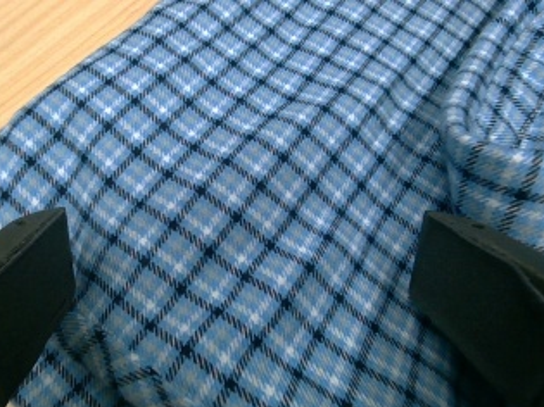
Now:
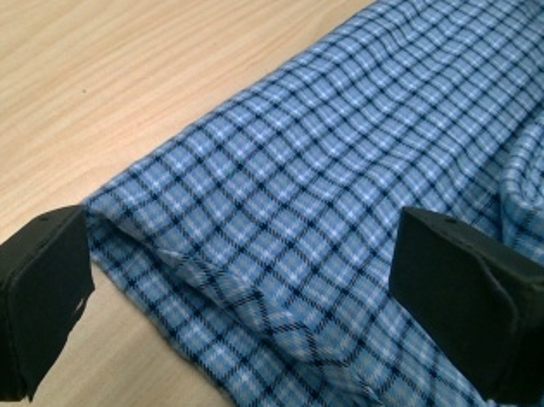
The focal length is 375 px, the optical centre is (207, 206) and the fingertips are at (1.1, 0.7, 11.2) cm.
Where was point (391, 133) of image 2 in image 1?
[299, 70]
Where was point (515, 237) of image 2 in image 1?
[460, 186]
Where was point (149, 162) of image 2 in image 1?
out of view
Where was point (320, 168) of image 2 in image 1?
[195, 138]
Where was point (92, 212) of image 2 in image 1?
out of view
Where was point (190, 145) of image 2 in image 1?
[16, 141]
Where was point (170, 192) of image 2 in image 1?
out of view
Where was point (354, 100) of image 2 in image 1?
[250, 34]
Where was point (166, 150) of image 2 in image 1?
out of view
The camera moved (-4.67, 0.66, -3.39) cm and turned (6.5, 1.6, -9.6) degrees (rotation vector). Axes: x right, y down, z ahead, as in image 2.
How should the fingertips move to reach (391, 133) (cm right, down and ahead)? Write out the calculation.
In image 1: (299, 70)
Lens distortion: small
Corrected for the turn = (299, 70) rotated by (-6.5, -1.6, 9.6) degrees = (302, 132)
Parallax in x = 302 - 391 = -89 px
Pixels from centre = 302 - 207 = 95 px
Depth = (focal length * move right - pixels from centre * move ahead) / parallax = (375 * (-4.67) - 95 * (-3.39)) / (-89) = (-1751.25 - (-322.05)) / (-89) = -1429.2 / (-89) = 16.1 cm
Right of the camera = (x - centre x) * depth / focal length = (391 - 207) * 16.1 / 375 = 7.9 cm
Down from the camera = (y - centre y) * depth / focal length = (133 - 206) * 16.1 / 375 = -3.1 cm
From the fingertips = (right, down, depth) - fingertips = (7.9, -3.1, 16.1) - (1.1, 0.7, 11.2) = (6.8, -3.8, 4.9) cm
If I closed now, would that point be between the fingertips? no
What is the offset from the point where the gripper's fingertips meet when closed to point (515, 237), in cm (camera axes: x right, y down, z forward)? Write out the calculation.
In image 1: (460, 186)
Lens distortion: small
Corrected for the turn = (460, 186) rotated by (-6.5, -1.6, 9.6) degrees = (443, 270)
Parallax in x = 443 - 515 = -72 px
Pixels from centre = 443 - 207 = 236 px
Depth = (focal length * move right - pixels from centre * move ahead) / parallax = (375 * (-4.67) - 236 * (-3.39)) / (-72) = (-1751.25 - (-800.04)) / (-72) = -951.21 / (-72) = 13.2 cm
Right of the camera ~ 11.0 cm
Down from the camera ~ 1.1 cm
From the fingertips = (right, down, depth) - fingertips = (11.0, 1.1, 13.2) - (1.1, 0.7, 11.2) = (9.9, 0.4, 2.0) cm
If I closed now, would that point be between the fingertips? no
